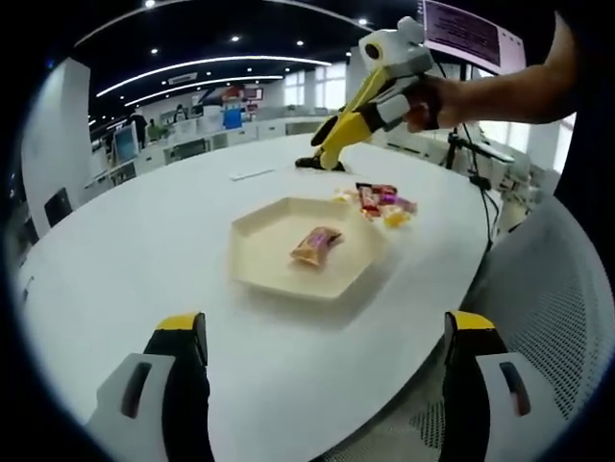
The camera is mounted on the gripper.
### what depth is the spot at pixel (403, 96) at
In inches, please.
approximately 6.3 in

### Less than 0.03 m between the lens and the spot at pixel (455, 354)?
nope

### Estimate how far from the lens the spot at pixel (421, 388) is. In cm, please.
approximately 12.7 cm

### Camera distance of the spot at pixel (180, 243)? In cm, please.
approximately 29.0 cm

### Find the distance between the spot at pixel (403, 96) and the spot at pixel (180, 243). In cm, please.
approximately 38.4 cm

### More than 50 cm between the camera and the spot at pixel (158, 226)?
nope

